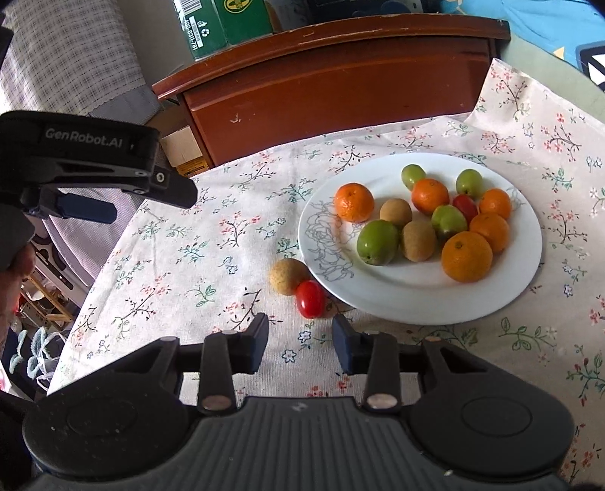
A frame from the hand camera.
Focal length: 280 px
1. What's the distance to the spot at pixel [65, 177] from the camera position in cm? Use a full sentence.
The distance between the lens and the spot at pixel [65, 177] is 9.2 centimeters.
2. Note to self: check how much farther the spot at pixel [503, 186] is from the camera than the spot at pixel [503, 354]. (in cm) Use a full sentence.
Measured from the camera, the spot at pixel [503, 186] sits behind the spot at pixel [503, 354] by 8.0 centimeters.
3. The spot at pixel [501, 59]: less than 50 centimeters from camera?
yes
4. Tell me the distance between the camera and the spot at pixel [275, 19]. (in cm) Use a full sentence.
Along the camera's viewing axis, the spot at pixel [275, 19] is 25.9 centimeters out.
